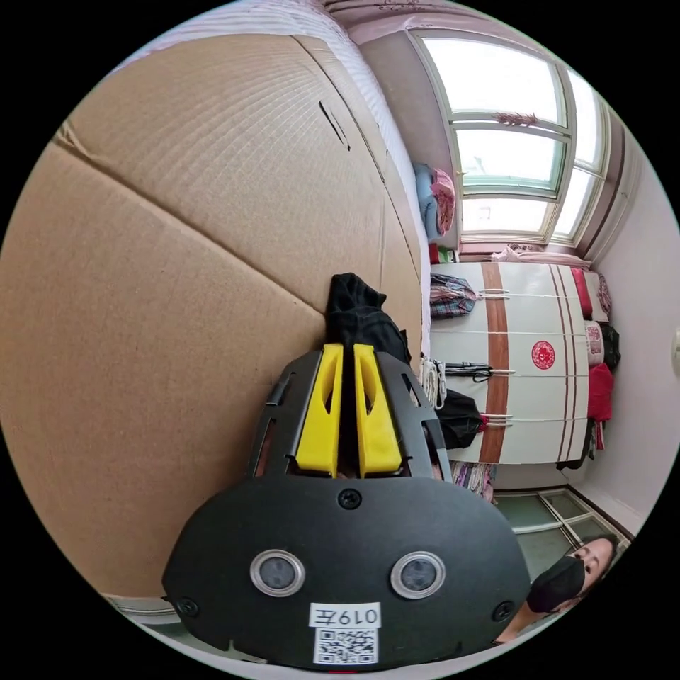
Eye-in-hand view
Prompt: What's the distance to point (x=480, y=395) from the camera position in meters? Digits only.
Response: 3.88

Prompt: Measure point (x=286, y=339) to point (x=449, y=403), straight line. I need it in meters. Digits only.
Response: 4.49

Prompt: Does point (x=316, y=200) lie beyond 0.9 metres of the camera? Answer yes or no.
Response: no

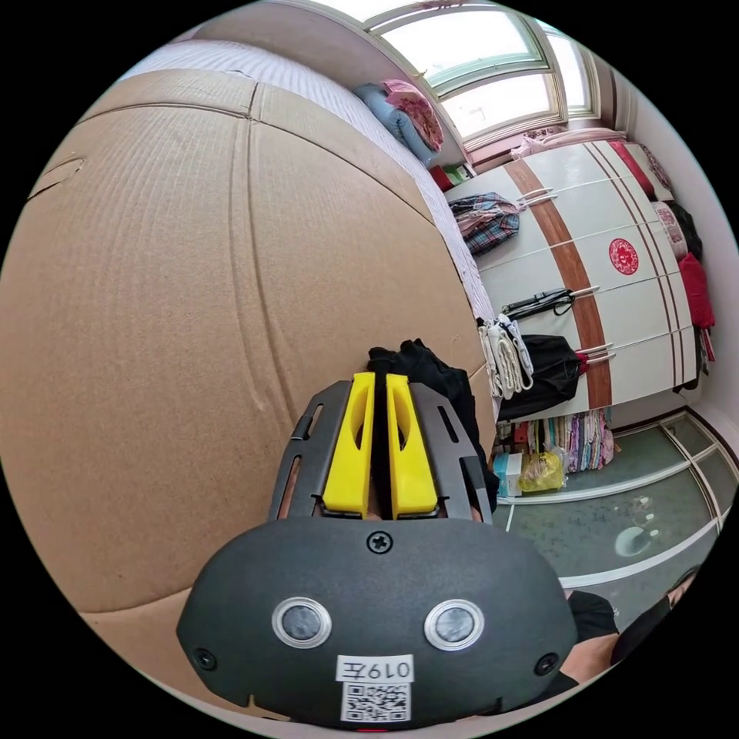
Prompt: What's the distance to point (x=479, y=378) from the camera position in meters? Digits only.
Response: 1.15

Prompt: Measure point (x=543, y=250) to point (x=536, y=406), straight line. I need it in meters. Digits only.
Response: 2.86

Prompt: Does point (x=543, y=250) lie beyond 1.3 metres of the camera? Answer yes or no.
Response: yes

